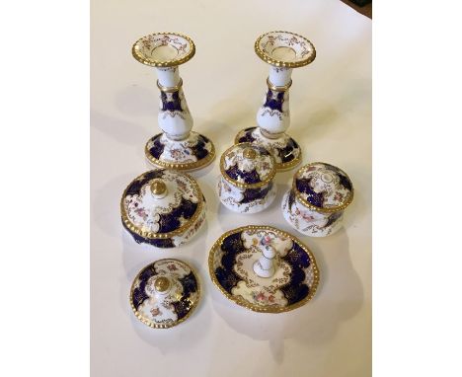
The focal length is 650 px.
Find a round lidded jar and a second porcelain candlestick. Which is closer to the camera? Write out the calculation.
Round lidded jar: pixel (163, 208), depth ≈ 64.6 cm
Second porcelain candlestick: pixel (278, 96), depth ≈ 71.6 cm
Comparison: 64.6 < 71.6
Closer to the camera: round lidded jar
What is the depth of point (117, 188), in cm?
74.6
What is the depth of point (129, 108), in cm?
84.0
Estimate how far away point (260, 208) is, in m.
0.717
